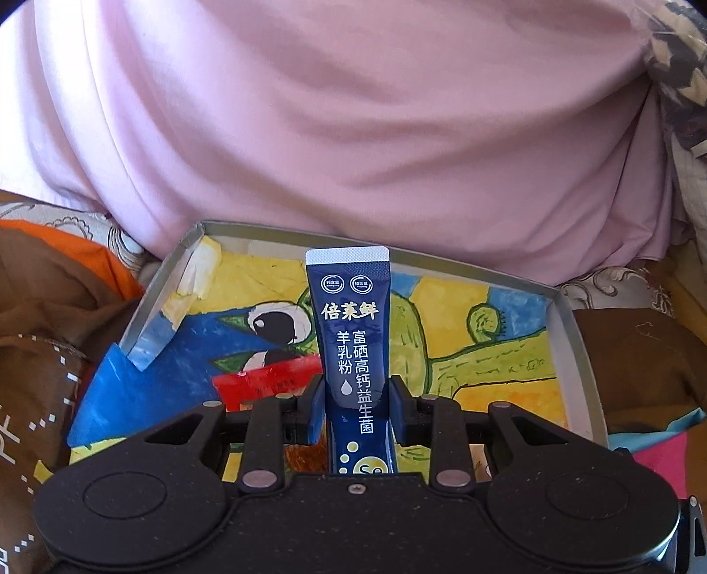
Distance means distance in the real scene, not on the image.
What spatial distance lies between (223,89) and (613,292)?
0.413 meters

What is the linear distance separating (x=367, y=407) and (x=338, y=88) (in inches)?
8.99

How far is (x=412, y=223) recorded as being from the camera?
0.270 m

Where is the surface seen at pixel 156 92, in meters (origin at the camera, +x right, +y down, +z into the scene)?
(-0.162, -0.171, 0.189)

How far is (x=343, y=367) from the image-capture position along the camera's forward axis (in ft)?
0.416

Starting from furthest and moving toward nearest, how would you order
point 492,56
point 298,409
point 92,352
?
1. point 492,56
2. point 92,352
3. point 298,409

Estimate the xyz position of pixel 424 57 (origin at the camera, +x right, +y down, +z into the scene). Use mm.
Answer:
(55, -202, 209)

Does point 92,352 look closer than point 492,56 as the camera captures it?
Yes

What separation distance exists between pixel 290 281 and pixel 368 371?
16.7cm

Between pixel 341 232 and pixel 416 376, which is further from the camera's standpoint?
pixel 341 232

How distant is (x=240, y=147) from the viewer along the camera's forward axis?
22.3 centimetres

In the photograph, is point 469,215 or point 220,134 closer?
point 220,134

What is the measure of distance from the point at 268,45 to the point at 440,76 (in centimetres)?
14.0

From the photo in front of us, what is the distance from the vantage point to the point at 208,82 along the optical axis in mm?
194

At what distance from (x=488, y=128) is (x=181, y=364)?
304 millimetres

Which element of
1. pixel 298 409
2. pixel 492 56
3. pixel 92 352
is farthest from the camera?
pixel 492 56

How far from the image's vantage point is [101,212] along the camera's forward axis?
225mm

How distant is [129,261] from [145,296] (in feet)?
0.200

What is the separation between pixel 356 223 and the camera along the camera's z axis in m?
0.265

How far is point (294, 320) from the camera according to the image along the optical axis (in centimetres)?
25.5

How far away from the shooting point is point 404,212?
26.5 cm

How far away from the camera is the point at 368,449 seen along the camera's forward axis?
0.436 ft

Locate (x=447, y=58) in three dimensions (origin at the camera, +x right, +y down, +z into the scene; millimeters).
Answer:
(75, -205, 211)
